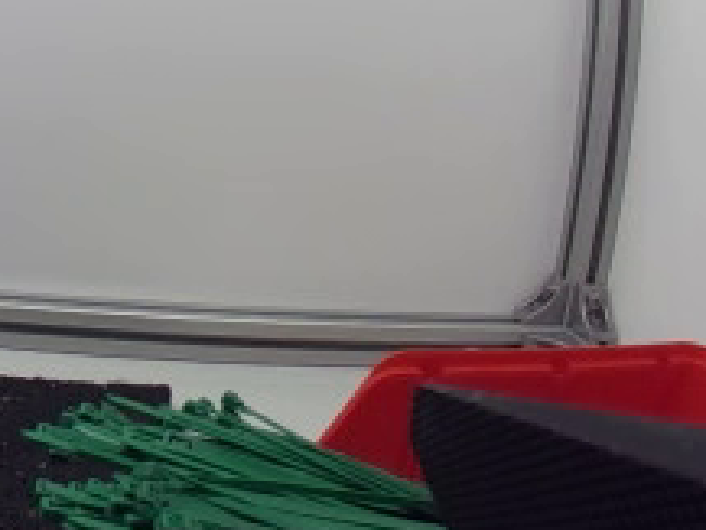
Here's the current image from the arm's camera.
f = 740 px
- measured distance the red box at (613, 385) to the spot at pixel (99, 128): 437 millimetres
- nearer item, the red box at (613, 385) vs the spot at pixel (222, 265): The red box at (613, 385)
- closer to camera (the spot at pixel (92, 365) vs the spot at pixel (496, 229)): The spot at pixel (92, 365)
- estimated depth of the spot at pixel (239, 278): 635 millimetres
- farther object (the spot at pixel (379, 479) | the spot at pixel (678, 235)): The spot at pixel (678, 235)
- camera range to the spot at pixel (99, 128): 573 millimetres
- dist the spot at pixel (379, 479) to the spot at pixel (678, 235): 374 millimetres
